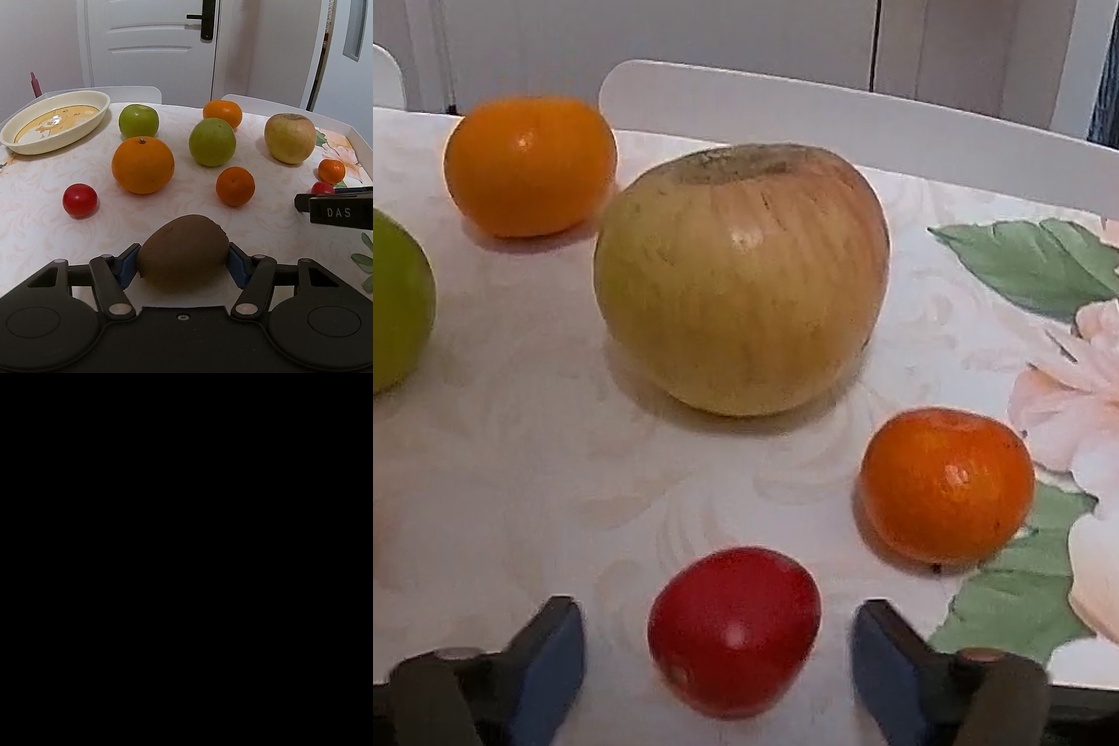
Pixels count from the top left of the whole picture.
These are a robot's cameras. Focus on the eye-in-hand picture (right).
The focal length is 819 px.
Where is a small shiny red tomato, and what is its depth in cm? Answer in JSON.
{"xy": [733, 627], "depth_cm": 14.2}
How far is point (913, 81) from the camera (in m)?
1.082
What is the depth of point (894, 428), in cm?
17.3
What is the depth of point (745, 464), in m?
0.200
